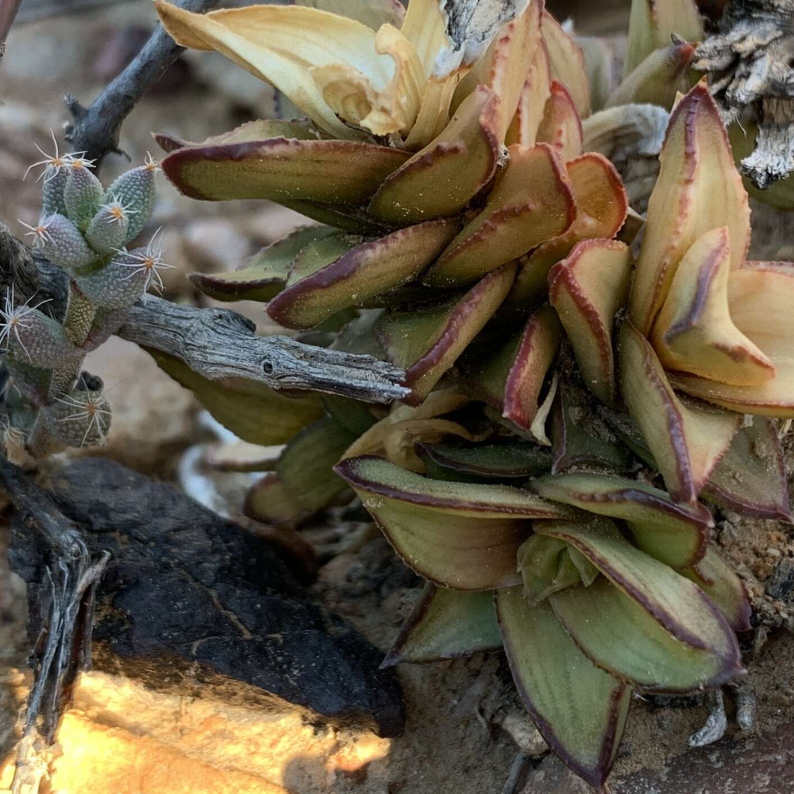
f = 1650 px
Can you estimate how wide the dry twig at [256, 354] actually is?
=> about 0.8 cm
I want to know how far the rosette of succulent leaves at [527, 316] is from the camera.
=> about 22.9 cm
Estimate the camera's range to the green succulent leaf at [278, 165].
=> about 21.2 cm
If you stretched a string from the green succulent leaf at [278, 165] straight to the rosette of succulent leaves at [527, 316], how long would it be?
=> about 4.1 cm
